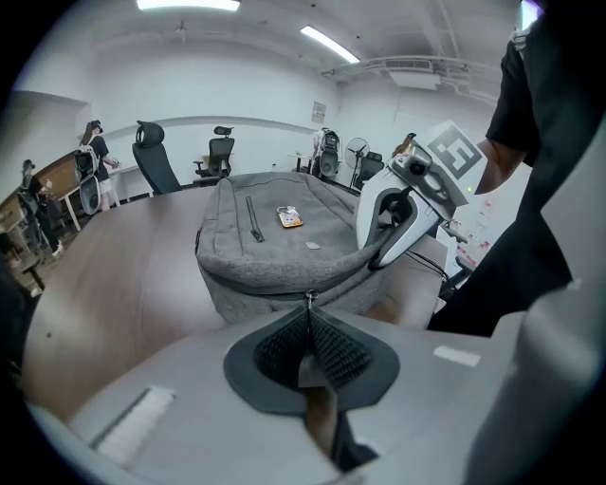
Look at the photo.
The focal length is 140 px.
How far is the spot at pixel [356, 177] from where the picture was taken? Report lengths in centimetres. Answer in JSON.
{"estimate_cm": 306.0}
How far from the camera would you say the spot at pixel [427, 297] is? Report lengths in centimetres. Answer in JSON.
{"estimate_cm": 21.9}
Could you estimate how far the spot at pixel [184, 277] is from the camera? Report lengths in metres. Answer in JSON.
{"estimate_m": 0.195}
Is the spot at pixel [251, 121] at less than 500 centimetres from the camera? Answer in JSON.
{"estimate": true}
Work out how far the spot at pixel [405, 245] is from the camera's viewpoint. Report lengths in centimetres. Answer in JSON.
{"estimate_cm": 14.1}
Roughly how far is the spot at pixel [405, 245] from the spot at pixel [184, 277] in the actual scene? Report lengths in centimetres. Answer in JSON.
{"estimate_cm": 31.8}
